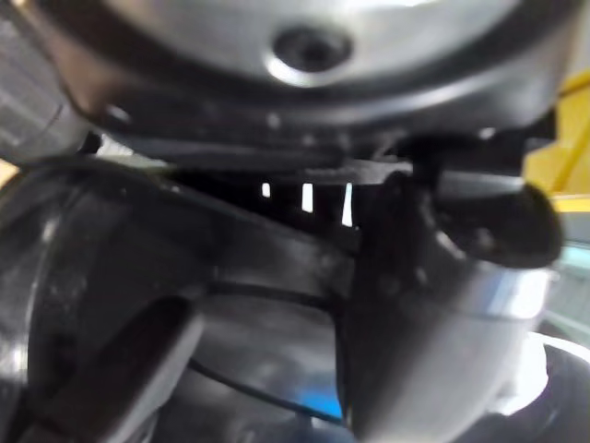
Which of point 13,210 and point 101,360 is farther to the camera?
point 13,210

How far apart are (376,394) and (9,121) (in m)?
0.211

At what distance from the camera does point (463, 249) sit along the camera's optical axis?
0.139ft

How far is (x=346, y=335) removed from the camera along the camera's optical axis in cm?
7.8

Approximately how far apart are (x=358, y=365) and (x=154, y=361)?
5.6 cm

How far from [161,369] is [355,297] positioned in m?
0.058

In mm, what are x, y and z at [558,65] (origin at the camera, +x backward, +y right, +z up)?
(-36, 34, 23)

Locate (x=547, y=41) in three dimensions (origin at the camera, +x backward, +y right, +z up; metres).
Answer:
(-0.034, 0.030, 0.024)

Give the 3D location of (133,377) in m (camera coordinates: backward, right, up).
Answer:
(-0.074, -0.047, -0.037)

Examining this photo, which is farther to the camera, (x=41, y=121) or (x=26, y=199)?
(x=41, y=121)

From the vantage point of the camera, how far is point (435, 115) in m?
0.045

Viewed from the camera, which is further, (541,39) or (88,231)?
(88,231)

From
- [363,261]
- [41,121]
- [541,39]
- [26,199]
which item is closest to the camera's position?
[541,39]

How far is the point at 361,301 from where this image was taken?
2.68 inches

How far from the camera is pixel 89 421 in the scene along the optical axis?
0.217ft

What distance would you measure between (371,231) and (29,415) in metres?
0.187

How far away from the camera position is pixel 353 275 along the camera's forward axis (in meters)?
0.079

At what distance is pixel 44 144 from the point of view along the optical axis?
15.7 centimetres

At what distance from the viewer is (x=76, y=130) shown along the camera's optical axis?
0.162 meters

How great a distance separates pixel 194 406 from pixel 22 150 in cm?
16.9

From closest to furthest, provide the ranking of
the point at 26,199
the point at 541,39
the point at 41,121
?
1. the point at 541,39
2. the point at 26,199
3. the point at 41,121

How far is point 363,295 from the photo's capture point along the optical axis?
0.223ft
